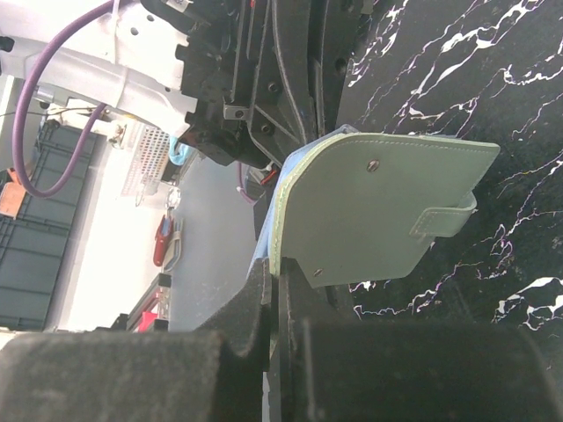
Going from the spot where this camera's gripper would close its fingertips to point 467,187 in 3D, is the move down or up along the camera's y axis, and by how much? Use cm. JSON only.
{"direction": "up", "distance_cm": 3.1}

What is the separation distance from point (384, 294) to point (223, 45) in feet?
0.81

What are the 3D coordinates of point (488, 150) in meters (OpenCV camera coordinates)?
(0.099, -0.029, 0.181)

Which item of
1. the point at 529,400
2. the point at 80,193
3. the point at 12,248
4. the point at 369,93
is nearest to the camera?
the point at 529,400

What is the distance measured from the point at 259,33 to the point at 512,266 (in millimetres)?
212

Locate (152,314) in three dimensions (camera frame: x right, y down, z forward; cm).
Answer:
(-30.1, 24.1, 88.7)

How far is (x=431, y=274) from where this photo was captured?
287 millimetres

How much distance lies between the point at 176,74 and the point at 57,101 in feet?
2.44

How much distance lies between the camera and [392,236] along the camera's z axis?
204 millimetres

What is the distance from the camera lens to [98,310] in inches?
80.31

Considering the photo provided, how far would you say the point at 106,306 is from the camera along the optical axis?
2.04 m

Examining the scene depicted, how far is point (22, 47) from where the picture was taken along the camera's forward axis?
362 mm

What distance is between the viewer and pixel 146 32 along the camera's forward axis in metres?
0.33

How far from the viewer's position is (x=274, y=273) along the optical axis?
0.12 meters

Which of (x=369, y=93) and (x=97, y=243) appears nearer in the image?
(x=369, y=93)

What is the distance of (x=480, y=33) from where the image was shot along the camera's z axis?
1.006 feet

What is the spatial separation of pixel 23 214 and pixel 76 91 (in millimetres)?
2227

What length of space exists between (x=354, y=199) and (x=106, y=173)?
2767mm

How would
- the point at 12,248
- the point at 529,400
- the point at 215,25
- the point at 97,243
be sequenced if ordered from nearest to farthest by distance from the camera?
the point at 529,400 → the point at 215,25 → the point at 12,248 → the point at 97,243

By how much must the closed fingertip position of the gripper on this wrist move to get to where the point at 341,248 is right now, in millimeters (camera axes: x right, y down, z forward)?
(38, 0, 48)

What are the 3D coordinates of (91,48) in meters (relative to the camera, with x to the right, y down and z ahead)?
(-0.172, -0.146, 0.343)

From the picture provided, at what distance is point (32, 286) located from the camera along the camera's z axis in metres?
2.03

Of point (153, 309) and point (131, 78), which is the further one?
point (153, 309)

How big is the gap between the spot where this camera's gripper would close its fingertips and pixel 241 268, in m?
0.43

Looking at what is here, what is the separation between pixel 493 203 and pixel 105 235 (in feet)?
8.02

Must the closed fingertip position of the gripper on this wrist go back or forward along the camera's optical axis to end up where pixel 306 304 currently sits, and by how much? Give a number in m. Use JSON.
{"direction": "back", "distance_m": 0.056}
